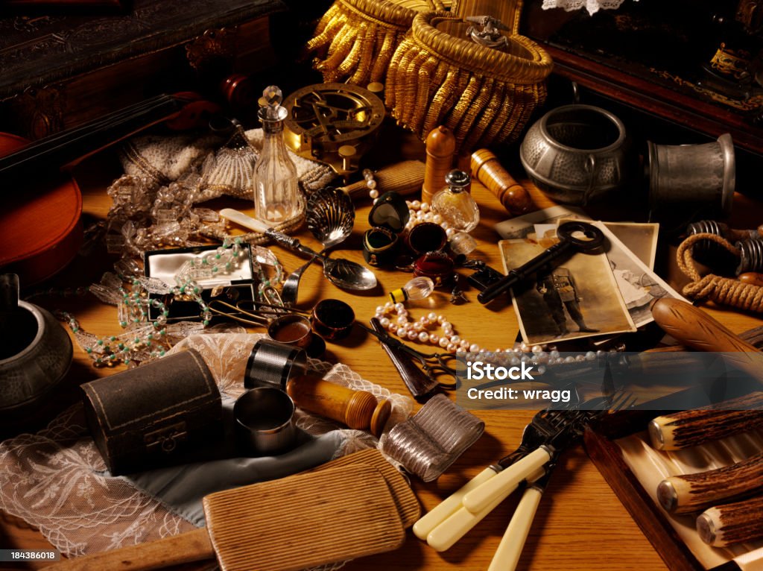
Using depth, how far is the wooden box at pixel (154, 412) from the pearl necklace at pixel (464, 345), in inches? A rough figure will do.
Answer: 11 inches
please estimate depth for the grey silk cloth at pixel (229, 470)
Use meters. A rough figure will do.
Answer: 0.79 meters
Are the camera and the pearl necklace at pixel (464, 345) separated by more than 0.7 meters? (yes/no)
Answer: yes
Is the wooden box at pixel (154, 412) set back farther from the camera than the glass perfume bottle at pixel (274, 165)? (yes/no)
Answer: no
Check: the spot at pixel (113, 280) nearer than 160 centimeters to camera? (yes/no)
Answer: yes
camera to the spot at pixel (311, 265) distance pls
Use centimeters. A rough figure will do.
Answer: 98 centimeters
